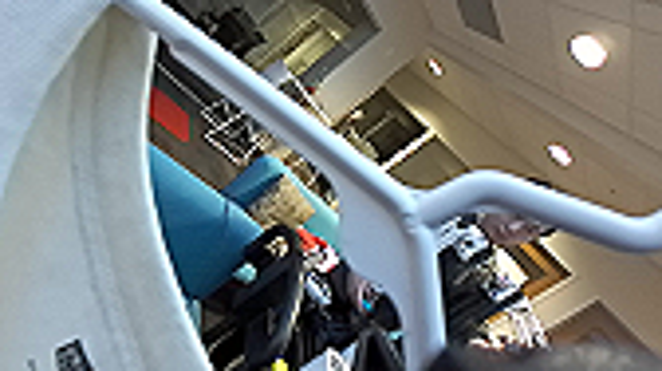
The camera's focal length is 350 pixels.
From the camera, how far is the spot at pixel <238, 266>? Around 114.6 cm.
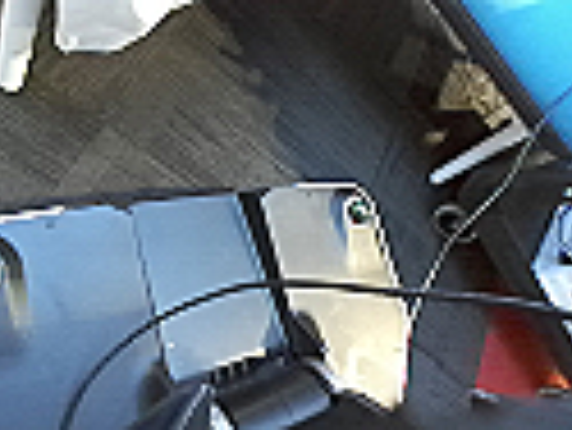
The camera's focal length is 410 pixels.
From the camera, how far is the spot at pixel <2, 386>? Around 37.1 cm.
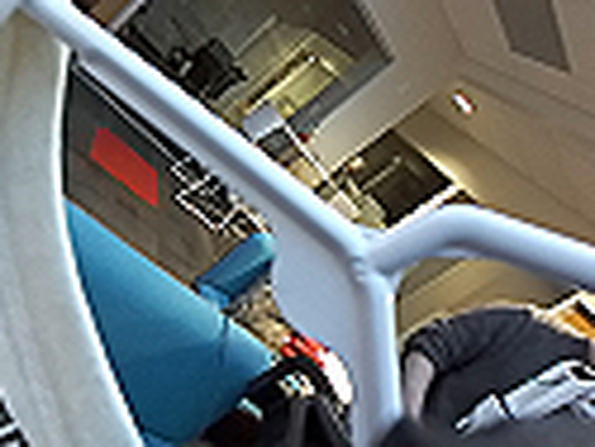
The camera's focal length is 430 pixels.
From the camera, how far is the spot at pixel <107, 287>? Around 79.2 cm.
